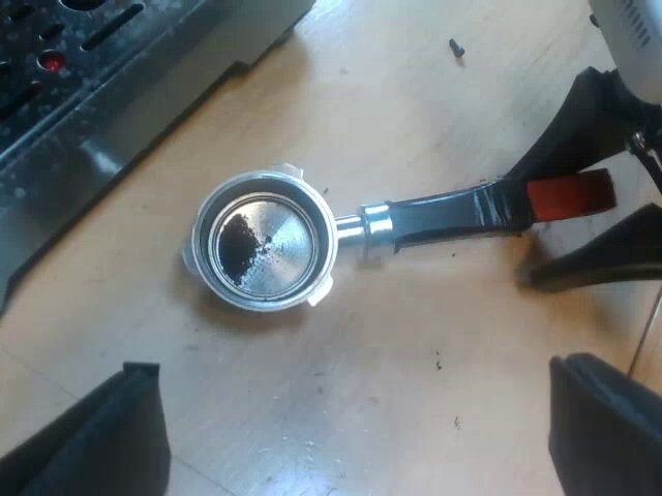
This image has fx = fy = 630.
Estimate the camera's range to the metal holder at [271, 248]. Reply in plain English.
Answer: The camera is separated from the metal holder at [271, 248] by 11.0 in.
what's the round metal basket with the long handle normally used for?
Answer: holding ground coffee for espresso
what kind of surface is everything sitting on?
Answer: it's a light, wood-toned surface with some dark specks on it.
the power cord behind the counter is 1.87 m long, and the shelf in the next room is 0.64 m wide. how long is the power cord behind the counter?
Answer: 1.87 m
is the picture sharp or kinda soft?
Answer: a bit soft and grainy
